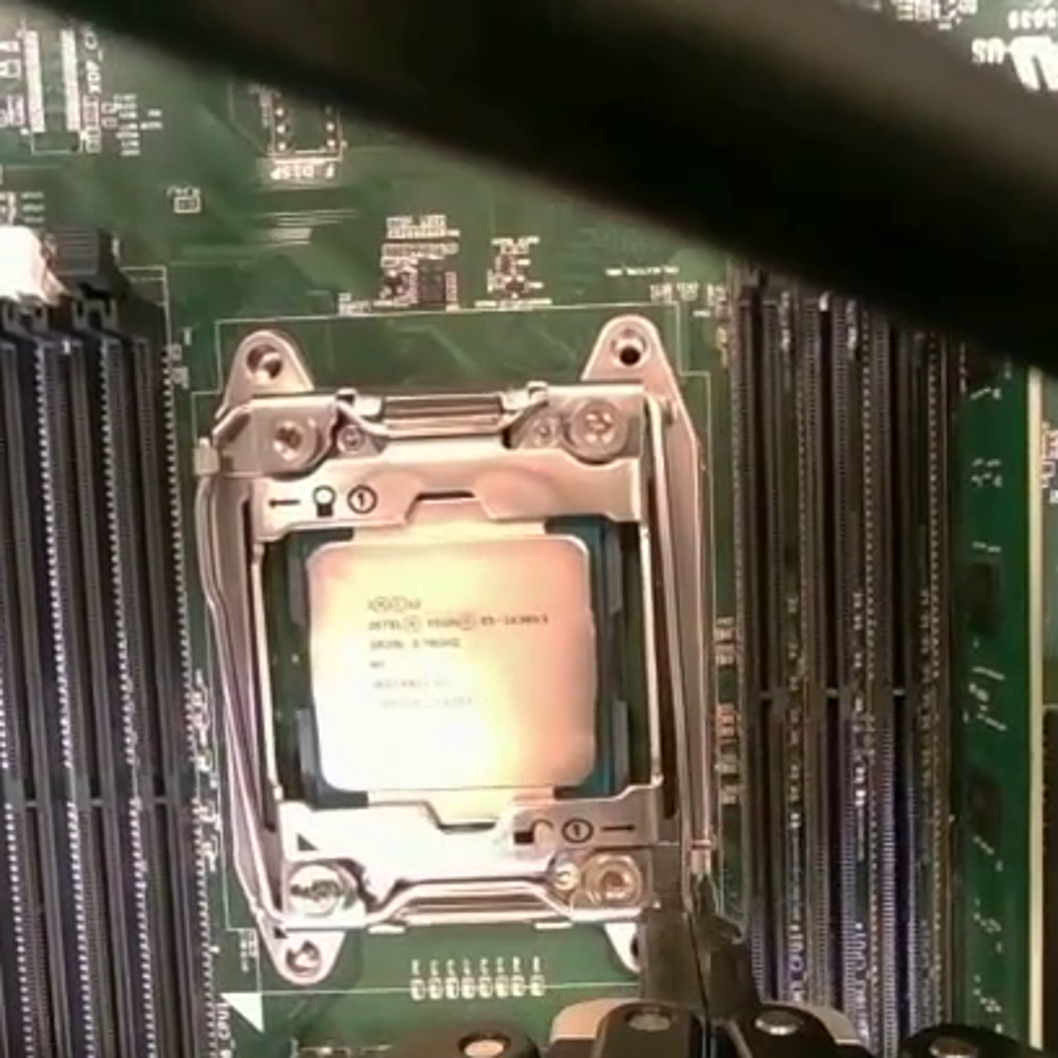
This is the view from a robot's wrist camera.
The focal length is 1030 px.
Q1. So how far away from us is the cpu seen at (457, 662) in this picture (meters)?
A1. 0.153m

Q2. I'd like to know the width of the cpu seen at (457, 662). (Unit: meters)
A2. 0.043m

Q3. dist the motherboard seen at (1022, 496) to the cpu seen at (457, 662) (meters)?
A3. 0.081m

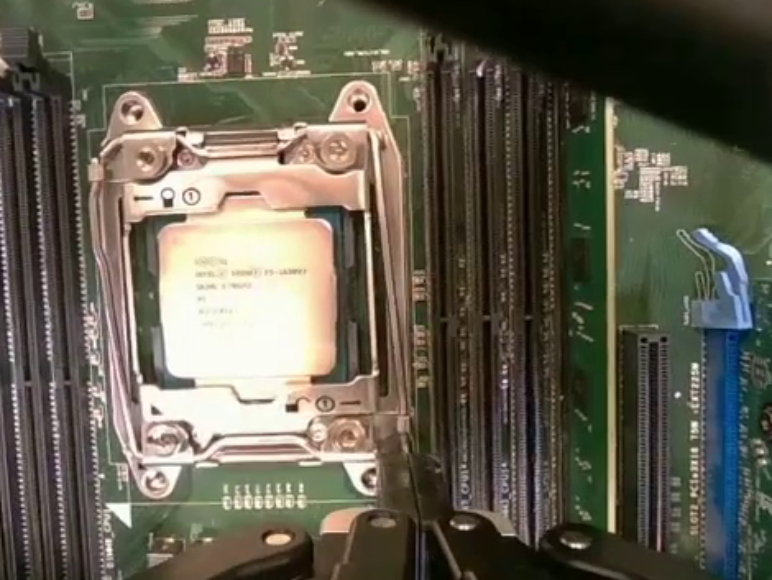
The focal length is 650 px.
Q4. So how far away from us is the chip seen at (243, 294) in this picture (meters)?
A4. 0.155m

Q5. I'd like to know the width of the chip seen at (243, 294). (Unit: meters)
A5. 0.042m

Q6. dist the circuit board seen at (240, 23) to the chip seen at (243, 294) (meters)?
A6. 0.066m

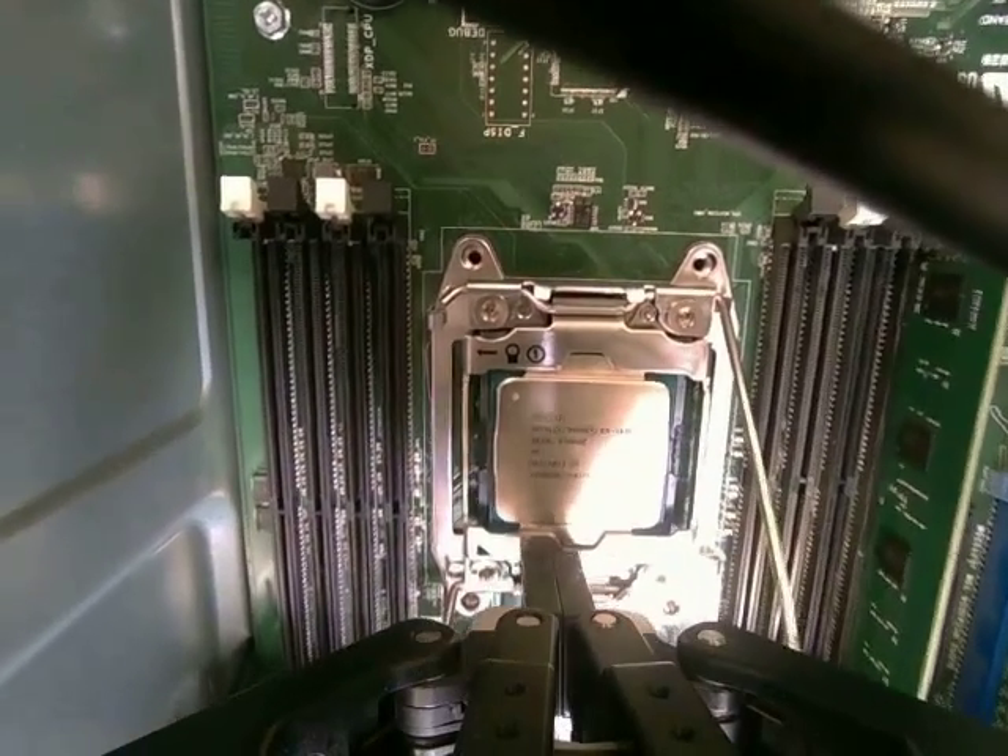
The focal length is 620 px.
Q7. So how far away from us is the cpu seen at (575, 454) in this picture (meters)?
A7. 0.154m

Q8. dist the cpu seen at (575, 454) to the socket seen at (570, 309) (meters)?
A8. 0.036m

